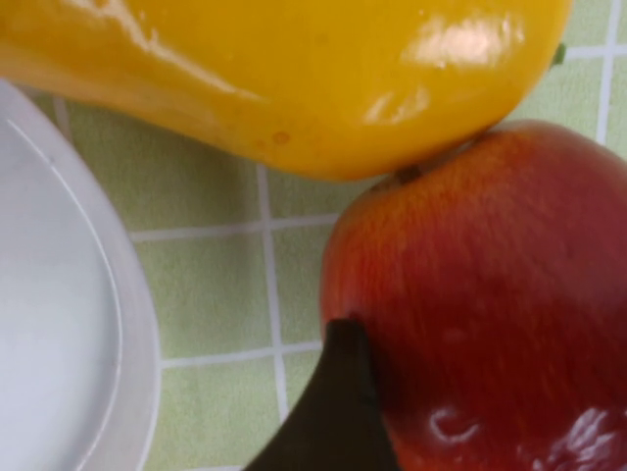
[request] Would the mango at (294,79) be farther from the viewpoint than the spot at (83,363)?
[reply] no
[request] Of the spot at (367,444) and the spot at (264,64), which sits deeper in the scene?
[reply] spot at (264,64)
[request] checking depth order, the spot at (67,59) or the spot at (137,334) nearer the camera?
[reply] spot at (67,59)
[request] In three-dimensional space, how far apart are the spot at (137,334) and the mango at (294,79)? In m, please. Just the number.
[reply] 0.090
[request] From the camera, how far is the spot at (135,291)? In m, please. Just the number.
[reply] 0.152
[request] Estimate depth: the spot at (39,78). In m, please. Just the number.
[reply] 0.107
